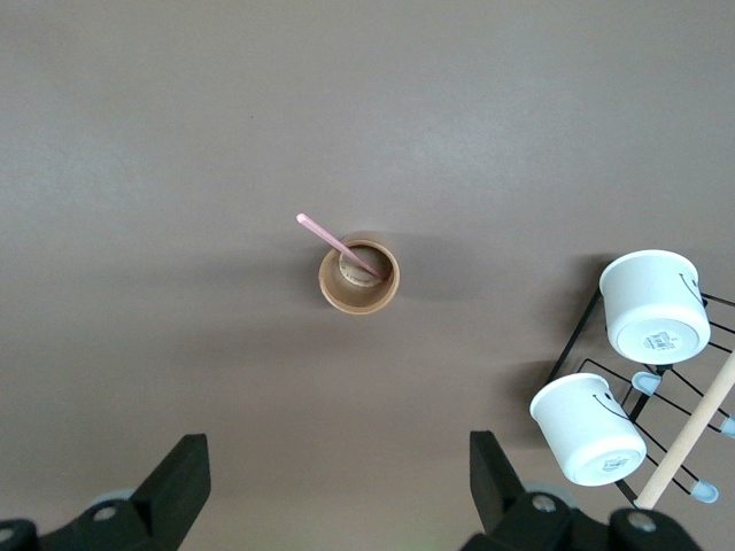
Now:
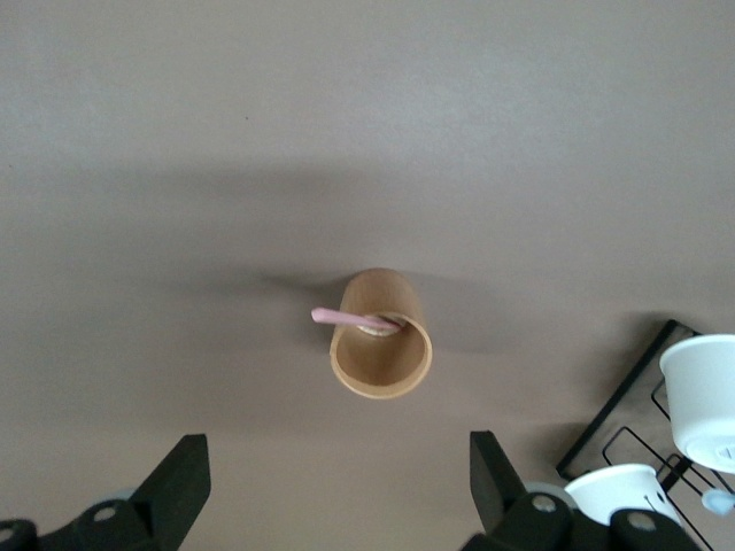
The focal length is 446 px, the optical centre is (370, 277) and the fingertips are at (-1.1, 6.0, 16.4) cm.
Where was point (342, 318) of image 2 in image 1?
[325, 234]
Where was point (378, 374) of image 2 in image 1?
[360, 302]
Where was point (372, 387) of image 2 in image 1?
[355, 307]
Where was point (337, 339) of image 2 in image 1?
[324, 266]
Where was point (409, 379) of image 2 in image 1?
[383, 299]
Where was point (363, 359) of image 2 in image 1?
[348, 296]
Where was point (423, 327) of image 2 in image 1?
[394, 257]
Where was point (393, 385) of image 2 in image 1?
[371, 306]
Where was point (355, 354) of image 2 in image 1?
[341, 291]
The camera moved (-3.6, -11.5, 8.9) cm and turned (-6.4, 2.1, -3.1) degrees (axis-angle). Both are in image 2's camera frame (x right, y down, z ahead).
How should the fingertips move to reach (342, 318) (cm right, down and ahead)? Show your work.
Same point in image 1: (325, 234)
Lens distortion: small
Corrected for the turn = (325, 234) rotated by (6.4, -2.1, 3.1) degrees = (311, 180)
Shift in y = 180 - 318 = -138 px
Pixels from centre = 180 - 277 = -97 px
Depth = (focal length * move down - pixels from centre * move ahead) / shift = (446 * (-11.5) - (-97) * 8.9) / (-138) = (-5129 - (-863.3)) / (-138) = -4265.7 / (-138) = 30.9 cm
Right of the camera = (x - centre x) * depth / focal length = (342 - 370) * 30.9 / 446 = -1.9 cm
Down from the camera = (y - centre y) * depth / focal length = (318 - 277) * 30.9 / 446 = 2.8 cm
Offset = (right, down, depth) - fingertips = (-1.9, 2.8, 30.9) - (-1.1, 6.0, 16.4) = (-0.8, -3.2, 14.5) cm
Is that point where the fingertips would close? no
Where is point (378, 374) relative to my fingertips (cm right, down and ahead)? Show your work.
Same point in image 1: (360, 302)
Lens distortion: small
Corrected for the turn = (360, 302) rotated by (6.4, -2.1, 3.1) degrees = (344, 251)
Shift in y = 251 - 374 = -123 px
Pixels from centre = 251 - 277 = -26 px
Depth = (focal length * move down - pixels from centre * move ahead) / shift = (446 * (-11.5) - (-26) * 8.9) / (-123) = (-5129 - (-231.4)) / (-123) = -4897.6 / (-123) = 39.8 cm
Right of the camera = (x - centre x) * depth / focal length = (378 - 370) * 39.8 / 446 = 0.7 cm
Down from the camera = (y - centre y) * depth / focal length = (374 - 277) * 39.8 / 446 = 8.7 cm
Offset = (right, down, depth) - fingertips = (0.7, 8.7, 39.8) - (-1.1, 6.0, 16.4) = (1.8, 2.7, 23.4) cm
Is that point where the fingertips would close? no
